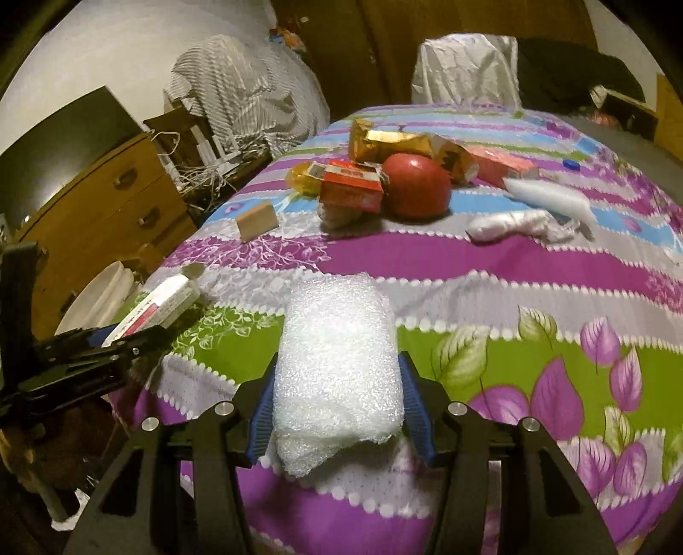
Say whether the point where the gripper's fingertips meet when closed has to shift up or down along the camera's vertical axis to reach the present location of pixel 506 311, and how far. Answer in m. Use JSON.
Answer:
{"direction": "up", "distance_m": 0.024}

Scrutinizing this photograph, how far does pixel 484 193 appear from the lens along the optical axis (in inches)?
10.69

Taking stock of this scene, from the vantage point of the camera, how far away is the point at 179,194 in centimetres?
86.3

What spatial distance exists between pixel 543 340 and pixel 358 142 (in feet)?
0.817

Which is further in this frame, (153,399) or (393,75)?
(393,75)

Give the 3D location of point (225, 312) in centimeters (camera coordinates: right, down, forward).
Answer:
(-10.0, 1.8, 21.1)

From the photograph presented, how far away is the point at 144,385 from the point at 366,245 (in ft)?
0.779

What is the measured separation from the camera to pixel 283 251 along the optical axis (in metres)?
0.256

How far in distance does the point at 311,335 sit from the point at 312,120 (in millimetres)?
1969

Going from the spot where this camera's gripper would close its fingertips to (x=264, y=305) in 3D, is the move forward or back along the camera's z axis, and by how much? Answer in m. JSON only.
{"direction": "forward", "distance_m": 0.075}

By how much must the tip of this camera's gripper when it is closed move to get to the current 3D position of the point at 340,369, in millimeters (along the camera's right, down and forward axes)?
(-1, -7, -33)

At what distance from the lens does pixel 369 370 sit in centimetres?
9.5

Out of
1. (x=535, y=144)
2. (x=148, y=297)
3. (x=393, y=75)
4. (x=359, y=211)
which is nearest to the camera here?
(x=148, y=297)

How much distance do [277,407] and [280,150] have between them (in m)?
1.420

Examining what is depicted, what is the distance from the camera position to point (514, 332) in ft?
0.427

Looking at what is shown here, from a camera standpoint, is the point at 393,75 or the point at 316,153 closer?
the point at 316,153

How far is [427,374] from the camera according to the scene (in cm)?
12.8

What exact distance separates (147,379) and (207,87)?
1.606 m

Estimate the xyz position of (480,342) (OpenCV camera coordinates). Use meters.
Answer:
(0.080, 0.029, 0.133)

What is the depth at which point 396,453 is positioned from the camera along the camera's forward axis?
104 millimetres

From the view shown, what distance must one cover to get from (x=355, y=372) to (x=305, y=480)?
6.9 cm

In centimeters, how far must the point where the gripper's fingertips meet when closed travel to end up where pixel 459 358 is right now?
6.4

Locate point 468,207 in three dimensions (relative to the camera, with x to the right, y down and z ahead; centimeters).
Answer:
(13.9, -9.1, 25.0)

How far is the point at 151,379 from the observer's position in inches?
6.86

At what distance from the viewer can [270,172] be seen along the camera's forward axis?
510 millimetres

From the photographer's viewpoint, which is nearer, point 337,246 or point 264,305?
point 264,305

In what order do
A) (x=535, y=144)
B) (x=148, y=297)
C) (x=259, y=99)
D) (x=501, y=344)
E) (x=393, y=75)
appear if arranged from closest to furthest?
1. (x=501, y=344)
2. (x=148, y=297)
3. (x=535, y=144)
4. (x=259, y=99)
5. (x=393, y=75)
